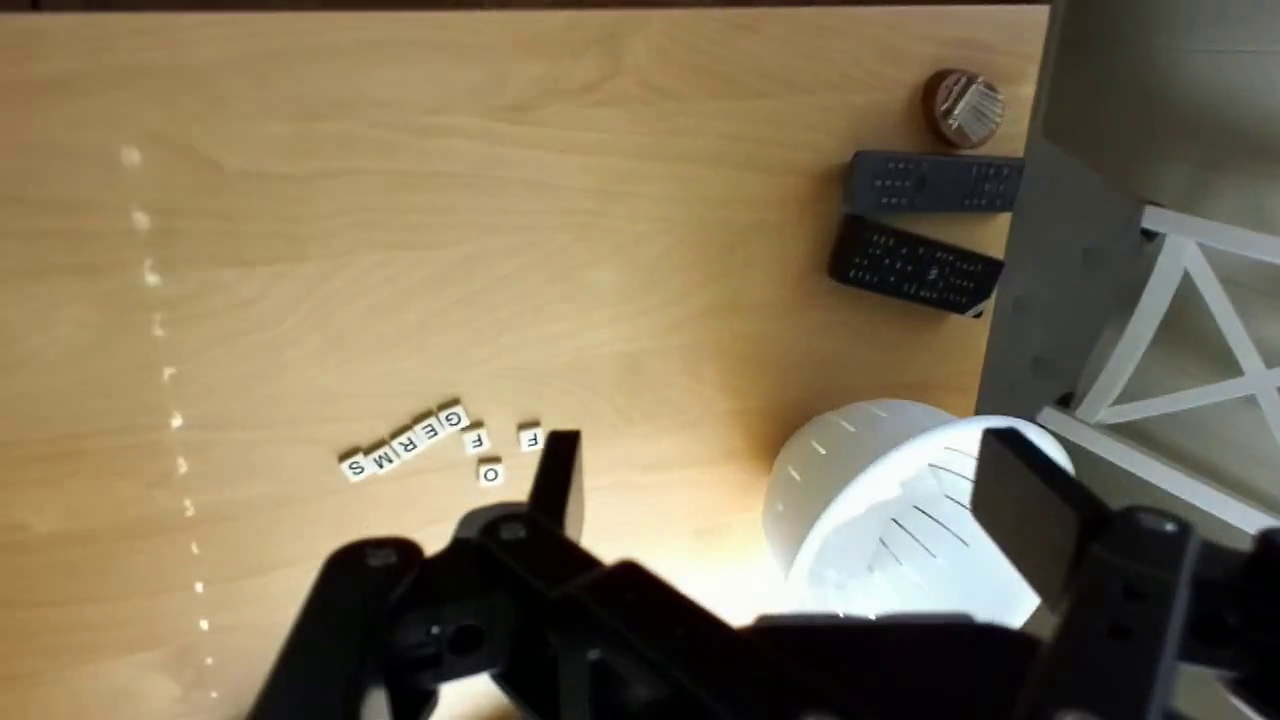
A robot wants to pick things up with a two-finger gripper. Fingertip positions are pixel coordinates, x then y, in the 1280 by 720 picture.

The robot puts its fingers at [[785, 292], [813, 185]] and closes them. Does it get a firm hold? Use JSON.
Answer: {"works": false, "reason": "misses"}

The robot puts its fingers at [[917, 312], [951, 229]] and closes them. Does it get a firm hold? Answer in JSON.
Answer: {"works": true}

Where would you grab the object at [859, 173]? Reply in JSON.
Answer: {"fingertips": [[881, 304], [922, 220]]}

